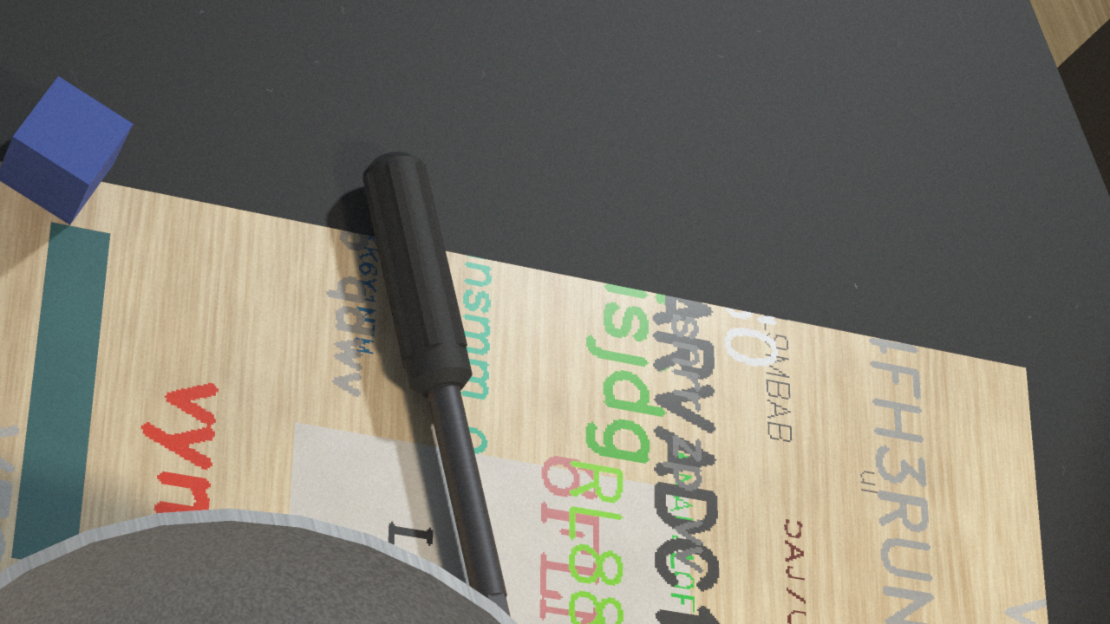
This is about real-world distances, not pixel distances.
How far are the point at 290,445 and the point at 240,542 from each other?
90 millimetres

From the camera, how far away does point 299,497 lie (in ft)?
2.168

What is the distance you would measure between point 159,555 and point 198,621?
28 millimetres

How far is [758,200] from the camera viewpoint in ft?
2.506

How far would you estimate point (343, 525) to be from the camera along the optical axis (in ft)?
2.173

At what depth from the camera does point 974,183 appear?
801 mm

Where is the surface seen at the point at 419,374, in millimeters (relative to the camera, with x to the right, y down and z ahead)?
(-37, 17, 675)

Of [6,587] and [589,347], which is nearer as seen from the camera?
[6,587]

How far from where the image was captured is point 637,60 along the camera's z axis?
0.769m

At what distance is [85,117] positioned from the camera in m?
0.659

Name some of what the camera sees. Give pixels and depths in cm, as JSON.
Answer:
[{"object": "cube", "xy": [63, 150], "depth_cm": 65.2}]

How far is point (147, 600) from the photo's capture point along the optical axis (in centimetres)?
58.6

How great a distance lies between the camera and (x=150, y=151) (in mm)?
689

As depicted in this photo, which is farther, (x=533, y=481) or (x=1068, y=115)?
(x=1068, y=115)

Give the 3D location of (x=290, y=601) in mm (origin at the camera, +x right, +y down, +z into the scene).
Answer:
(-64, 69, 597)

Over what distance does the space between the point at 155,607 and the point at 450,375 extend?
0.121 metres

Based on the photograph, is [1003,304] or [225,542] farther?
[1003,304]

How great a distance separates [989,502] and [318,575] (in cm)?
24.3
